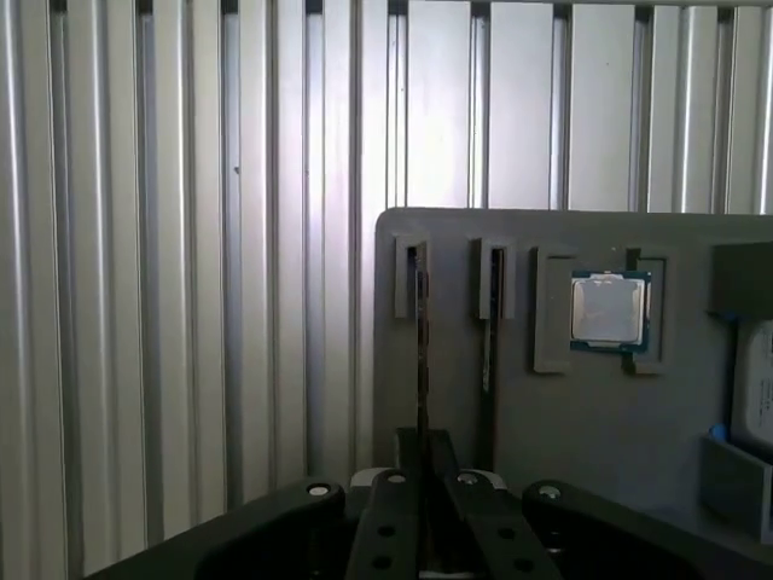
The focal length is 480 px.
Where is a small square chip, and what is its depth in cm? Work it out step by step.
Pixel: (610, 301)
Opposite edges: (609, 350), (611, 272)
Apparent span = √((611 − 609)² + (350 − 272)²) = 78 px
Real span ≈ 3.6 cm
Depth = focal length × real span ÷ apparent span = 480 × 3.6 ÷ 78 = 22.2 cm
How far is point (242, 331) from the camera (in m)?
0.230
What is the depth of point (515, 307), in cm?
22.2
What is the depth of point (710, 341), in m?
0.226
